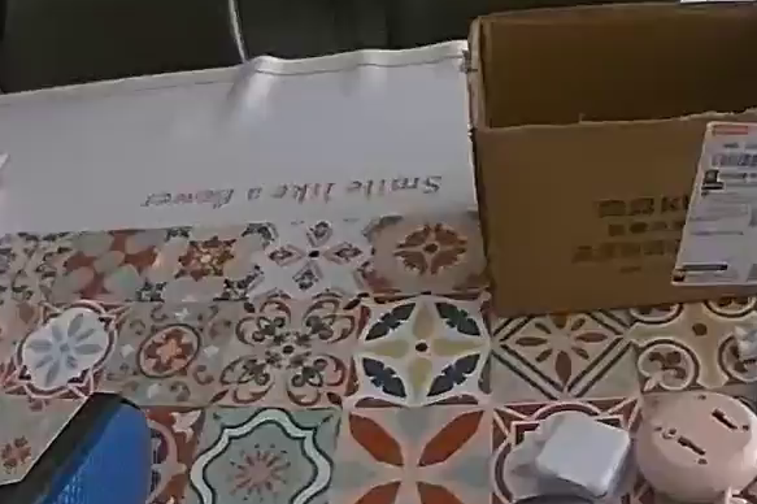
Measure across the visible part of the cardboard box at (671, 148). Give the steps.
Real span ~ 20.4 cm
Edges: (662, 4), (682, 302)
Span in the image = sqrt((682 - 662)**2 + (302 - 4)**2) = 299 px
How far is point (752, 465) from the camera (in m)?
0.365
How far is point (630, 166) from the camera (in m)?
0.443
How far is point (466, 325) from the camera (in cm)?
51.0
